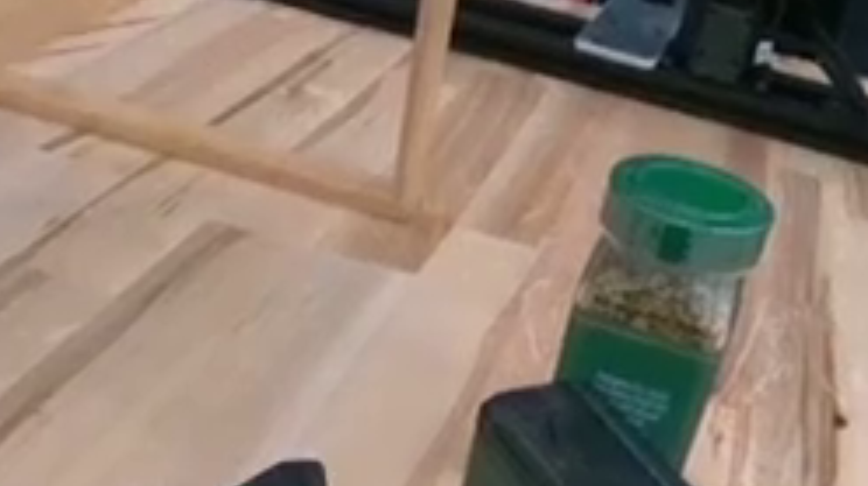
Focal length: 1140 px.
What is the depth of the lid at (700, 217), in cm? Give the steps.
Actual size ≈ 4.4 cm
Opposite edges: (606, 194), (769, 235)
Size in the image = √((769 − 606)² + (235 − 194)²) = 168 px
Distance from the camera = focal length × actual size ÷ size in the image = 1140 × 4.4 ÷ 168 = 29.9 cm
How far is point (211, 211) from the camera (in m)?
0.475
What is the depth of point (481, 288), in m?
0.459
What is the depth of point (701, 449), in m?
0.392
